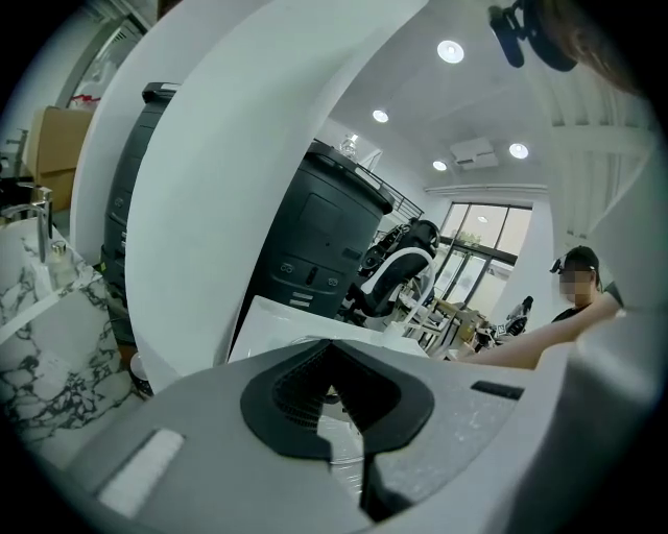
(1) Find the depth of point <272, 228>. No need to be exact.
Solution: 57 centimetres
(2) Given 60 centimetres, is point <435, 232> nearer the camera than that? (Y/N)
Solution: N
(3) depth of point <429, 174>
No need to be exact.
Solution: 513 centimetres
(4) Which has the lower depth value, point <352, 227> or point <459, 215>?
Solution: point <352, 227>
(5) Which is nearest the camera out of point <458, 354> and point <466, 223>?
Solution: point <458, 354>
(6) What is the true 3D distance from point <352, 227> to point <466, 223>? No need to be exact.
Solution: 614 centimetres
